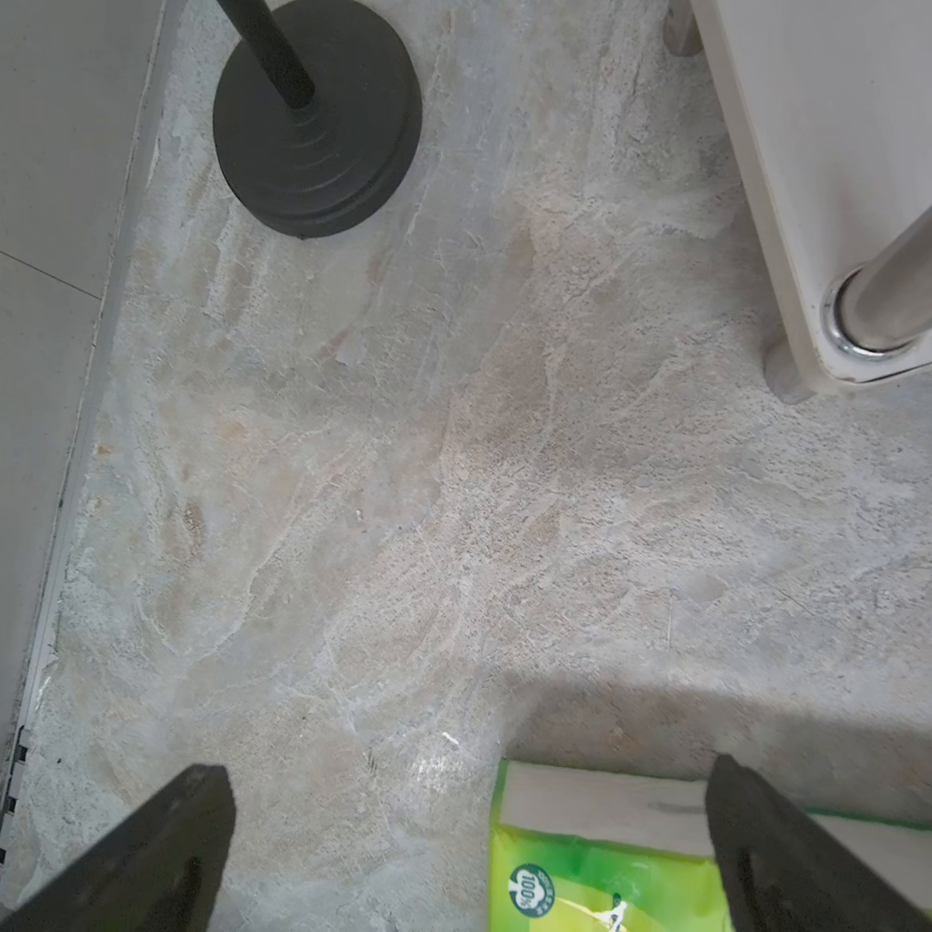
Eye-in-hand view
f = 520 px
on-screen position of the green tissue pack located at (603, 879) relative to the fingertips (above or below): below
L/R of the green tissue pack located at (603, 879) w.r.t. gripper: right
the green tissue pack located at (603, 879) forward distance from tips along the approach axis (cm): 3.7
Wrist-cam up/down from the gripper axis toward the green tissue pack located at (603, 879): down
